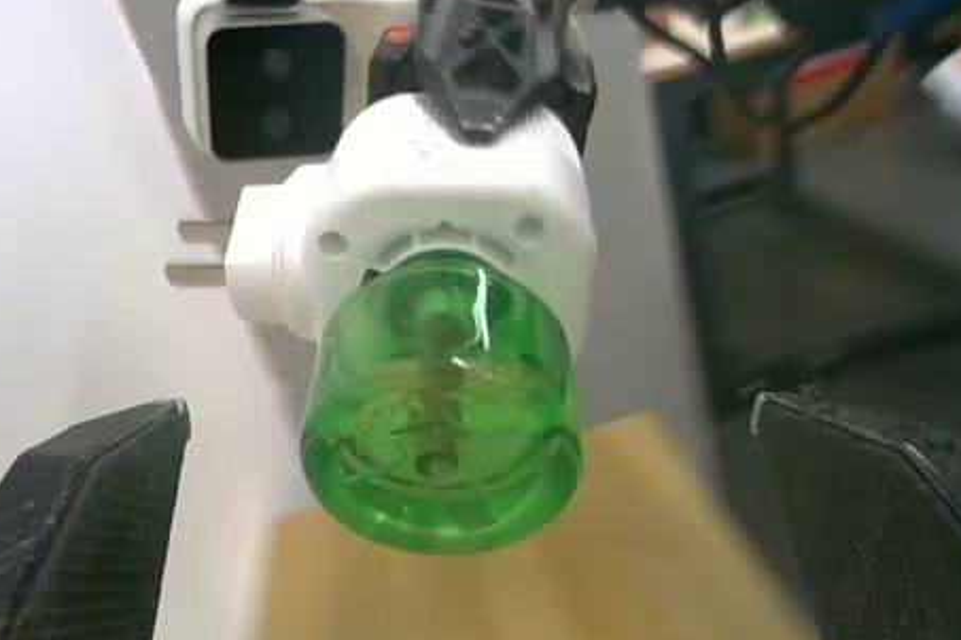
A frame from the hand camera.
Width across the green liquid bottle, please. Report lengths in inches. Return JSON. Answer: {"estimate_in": 1.6}
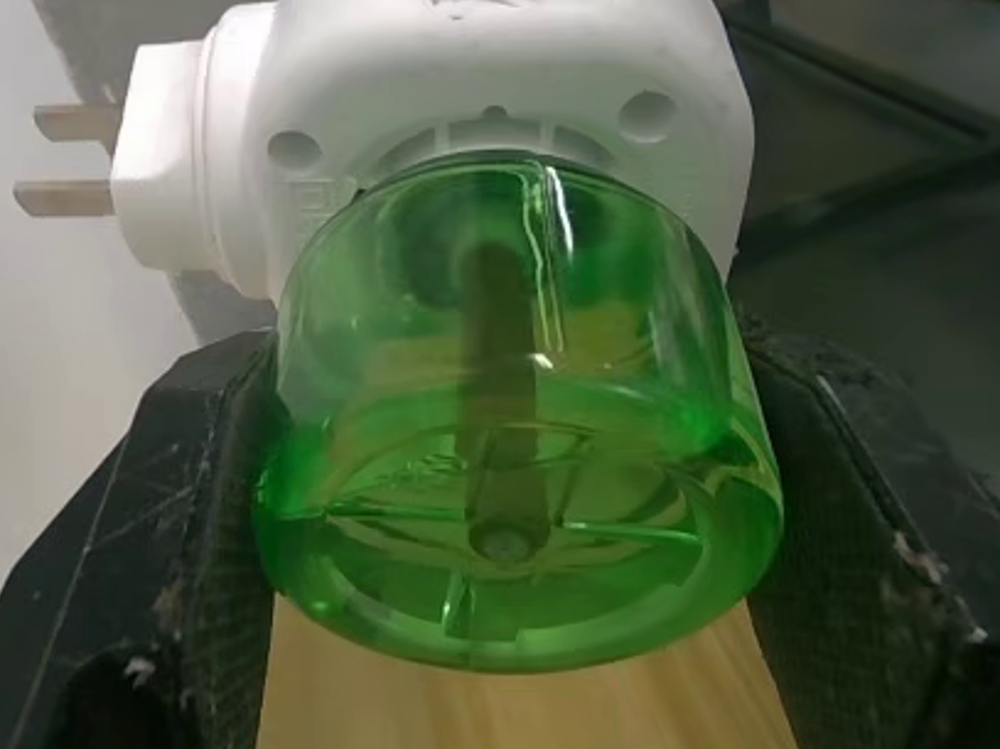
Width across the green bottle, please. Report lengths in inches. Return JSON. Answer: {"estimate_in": 1.4}
